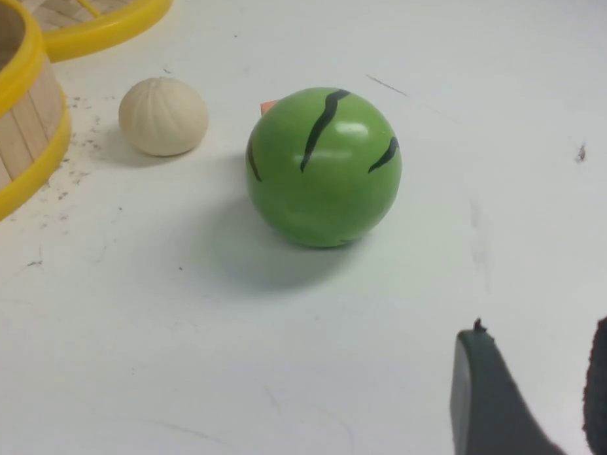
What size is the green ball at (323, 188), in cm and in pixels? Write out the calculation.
True size ≈ 7.4 cm
Edges: (323, 87), (323, 246)
Apparent size = 246 - 87 = 159 px
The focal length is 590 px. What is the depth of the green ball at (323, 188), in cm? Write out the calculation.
Depth = focal length × true size / apparent size = 590 × 7.4 / 159 = 27.5 cm
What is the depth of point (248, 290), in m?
0.285
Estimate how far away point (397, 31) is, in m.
0.477
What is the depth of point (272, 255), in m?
0.301
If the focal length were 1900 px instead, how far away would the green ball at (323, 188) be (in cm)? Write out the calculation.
Depth = focal length × true size / apparent size = 1900 × 7.4 / 159 = 88.4 cm
